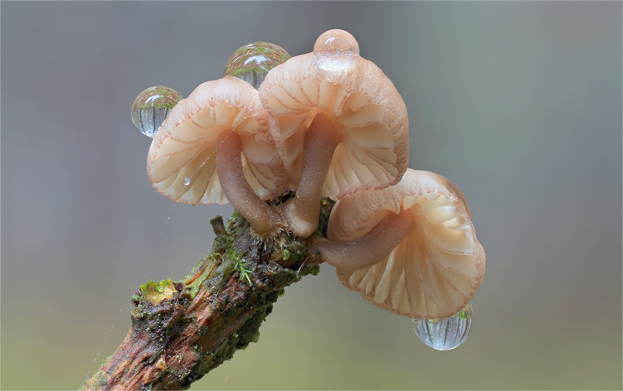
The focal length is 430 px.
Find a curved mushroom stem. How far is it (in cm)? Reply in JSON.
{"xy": [312, 175], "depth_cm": 2.2}
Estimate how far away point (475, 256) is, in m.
0.023
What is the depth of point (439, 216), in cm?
2.3
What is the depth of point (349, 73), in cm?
1.8
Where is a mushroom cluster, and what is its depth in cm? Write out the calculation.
Location: (328, 159)
Edges: (198, 87), (479, 279)
Size in pixels = sqrt((479 - 198)^2 + (279 - 87)^2) = 340 px
Real size ≈ 1.8 cm
Distance from the camera = focal length * real size / size in pixels = 430 * 1.8 / 340 = 2.3 cm
